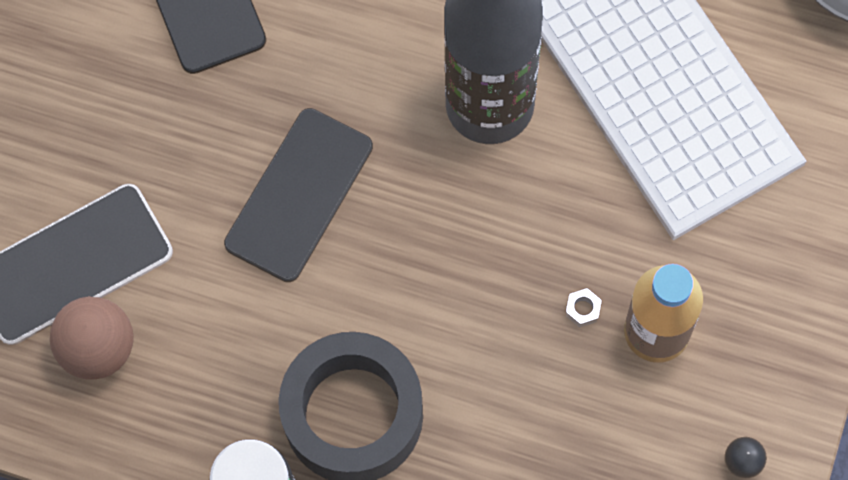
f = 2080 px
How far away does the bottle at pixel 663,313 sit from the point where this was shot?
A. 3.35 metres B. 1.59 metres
B. 1.59 metres
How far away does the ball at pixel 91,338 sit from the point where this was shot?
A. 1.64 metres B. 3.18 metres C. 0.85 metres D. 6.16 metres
A. 1.64 metres
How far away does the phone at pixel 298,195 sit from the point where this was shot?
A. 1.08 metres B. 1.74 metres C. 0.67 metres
B. 1.74 metres
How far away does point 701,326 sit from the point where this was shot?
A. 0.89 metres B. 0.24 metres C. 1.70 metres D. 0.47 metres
C. 1.70 metres
